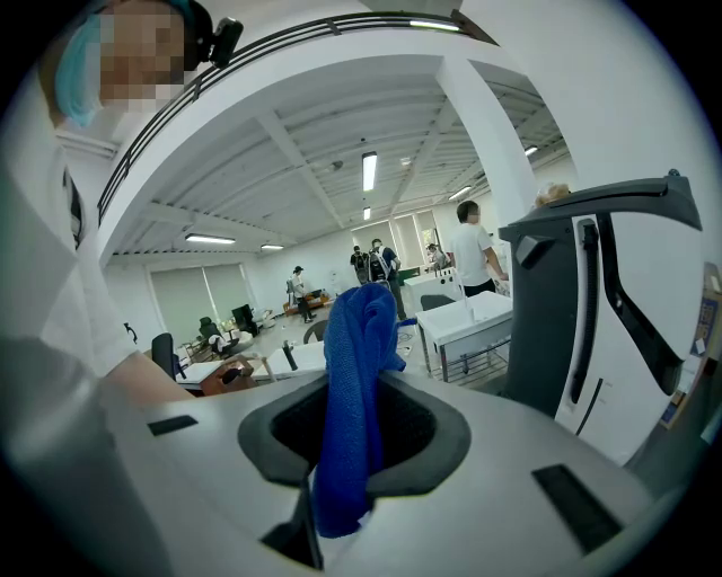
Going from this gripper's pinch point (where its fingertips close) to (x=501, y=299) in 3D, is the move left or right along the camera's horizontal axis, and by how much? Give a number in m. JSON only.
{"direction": "right", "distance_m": 1.064}

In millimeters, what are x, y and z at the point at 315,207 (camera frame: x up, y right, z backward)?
(1812, -1026, -3755)

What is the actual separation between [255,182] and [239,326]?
424.0 cm

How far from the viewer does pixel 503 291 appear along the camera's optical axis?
1.33 meters

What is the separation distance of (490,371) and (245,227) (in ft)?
15.47

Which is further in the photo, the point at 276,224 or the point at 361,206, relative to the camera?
the point at 361,206

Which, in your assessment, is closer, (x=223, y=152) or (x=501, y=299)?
(x=501, y=299)

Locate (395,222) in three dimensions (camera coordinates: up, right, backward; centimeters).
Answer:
(187.2, 110.2, -490.0)

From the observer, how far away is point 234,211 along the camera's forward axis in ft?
8.41

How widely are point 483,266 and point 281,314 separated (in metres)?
5.29

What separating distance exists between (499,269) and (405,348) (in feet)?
4.76

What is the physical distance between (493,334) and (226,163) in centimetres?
300.9

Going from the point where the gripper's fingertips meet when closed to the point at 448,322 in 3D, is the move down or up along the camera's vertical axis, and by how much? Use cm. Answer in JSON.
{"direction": "down", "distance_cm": 20.2}

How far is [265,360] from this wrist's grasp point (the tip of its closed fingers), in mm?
983

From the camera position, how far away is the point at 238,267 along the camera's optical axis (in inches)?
200.35

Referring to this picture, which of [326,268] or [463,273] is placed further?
[326,268]

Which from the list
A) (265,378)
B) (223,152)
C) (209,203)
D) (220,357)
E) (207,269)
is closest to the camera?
(265,378)

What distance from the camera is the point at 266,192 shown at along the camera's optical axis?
7.934ft

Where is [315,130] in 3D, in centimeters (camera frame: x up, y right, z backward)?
(172.8, -48.5, -148.1)

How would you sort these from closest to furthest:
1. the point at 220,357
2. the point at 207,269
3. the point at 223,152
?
the point at 223,152 → the point at 220,357 → the point at 207,269

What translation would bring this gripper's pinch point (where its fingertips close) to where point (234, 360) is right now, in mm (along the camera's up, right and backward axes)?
(-432, -791, -788)

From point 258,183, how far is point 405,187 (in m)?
3.15

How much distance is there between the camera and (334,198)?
3637 mm

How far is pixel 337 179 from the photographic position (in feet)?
9.25

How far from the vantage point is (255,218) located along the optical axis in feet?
10.49

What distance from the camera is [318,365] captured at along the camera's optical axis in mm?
1003

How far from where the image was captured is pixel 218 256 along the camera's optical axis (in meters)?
4.18
